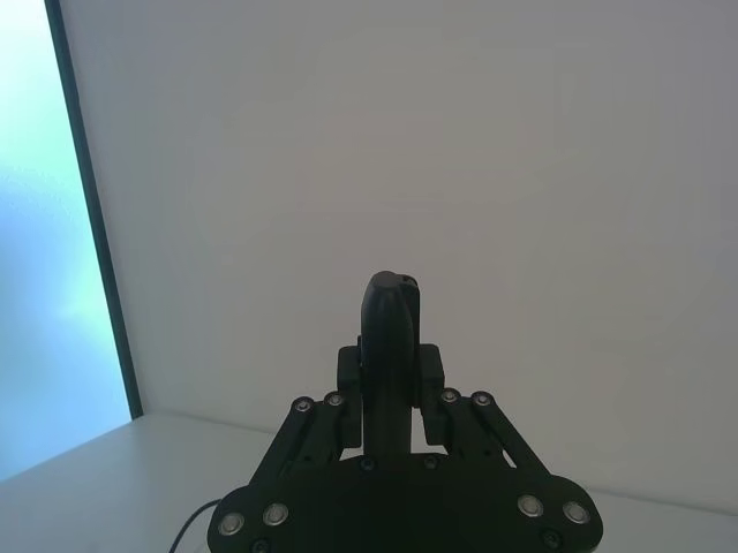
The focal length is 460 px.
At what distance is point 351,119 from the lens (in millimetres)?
558

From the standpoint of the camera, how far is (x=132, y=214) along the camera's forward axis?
0.77 m

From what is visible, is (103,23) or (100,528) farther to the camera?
(103,23)

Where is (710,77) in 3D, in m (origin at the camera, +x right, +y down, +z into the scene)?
(0.304, -0.178, 0.402)

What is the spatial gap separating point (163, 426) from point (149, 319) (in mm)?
191

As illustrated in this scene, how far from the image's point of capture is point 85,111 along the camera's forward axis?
76.8 cm

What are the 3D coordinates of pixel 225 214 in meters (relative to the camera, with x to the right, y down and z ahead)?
(-0.219, -0.093, 0.679)

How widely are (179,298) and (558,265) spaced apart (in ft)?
1.96

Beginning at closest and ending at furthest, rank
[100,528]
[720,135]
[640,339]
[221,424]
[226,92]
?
[720,135]
[640,339]
[100,528]
[226,92]
[221,424]

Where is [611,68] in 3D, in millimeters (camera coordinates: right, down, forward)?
(232, -201, 432)

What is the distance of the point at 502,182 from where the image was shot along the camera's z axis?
0.50 metres

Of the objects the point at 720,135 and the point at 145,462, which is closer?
the point at 720,135

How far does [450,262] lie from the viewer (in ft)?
1.77

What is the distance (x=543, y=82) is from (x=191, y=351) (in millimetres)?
670

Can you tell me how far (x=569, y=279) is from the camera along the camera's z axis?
0.48 meters

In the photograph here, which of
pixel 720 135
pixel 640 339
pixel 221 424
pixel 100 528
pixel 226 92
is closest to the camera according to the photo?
pixel 720 135

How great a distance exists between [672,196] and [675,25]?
15.3 cm

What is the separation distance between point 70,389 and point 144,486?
1.244 feet

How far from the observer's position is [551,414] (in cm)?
52.4

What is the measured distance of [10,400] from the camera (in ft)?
2.76

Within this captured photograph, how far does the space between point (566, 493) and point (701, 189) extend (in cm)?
43.2

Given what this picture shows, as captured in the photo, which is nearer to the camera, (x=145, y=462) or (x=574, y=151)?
(x=574, y=151)

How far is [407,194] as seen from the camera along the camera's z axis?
54.7cm
